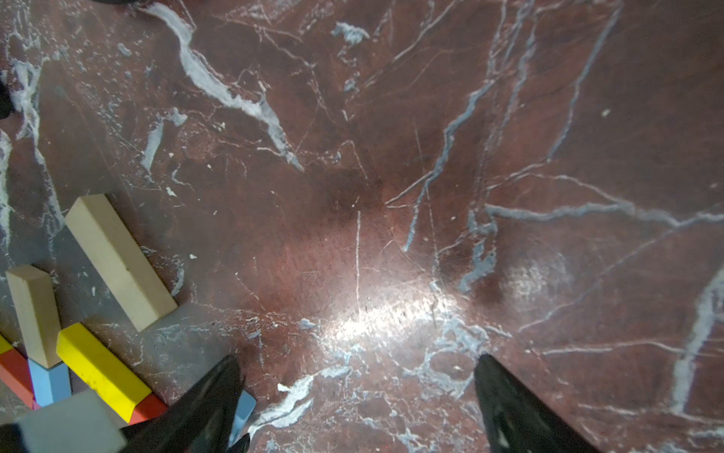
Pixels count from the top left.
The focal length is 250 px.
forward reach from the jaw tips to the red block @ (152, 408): 6.2 centimeters
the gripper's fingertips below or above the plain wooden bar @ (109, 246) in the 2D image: below
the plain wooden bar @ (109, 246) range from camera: 16.8 centimeters
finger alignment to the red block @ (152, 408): 17.3 centimeters left; 13.9 centimeters down
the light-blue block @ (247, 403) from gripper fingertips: 13.8 centimeters
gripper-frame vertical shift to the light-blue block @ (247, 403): 10.3 centimeters down
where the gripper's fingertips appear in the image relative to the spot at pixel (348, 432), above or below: above
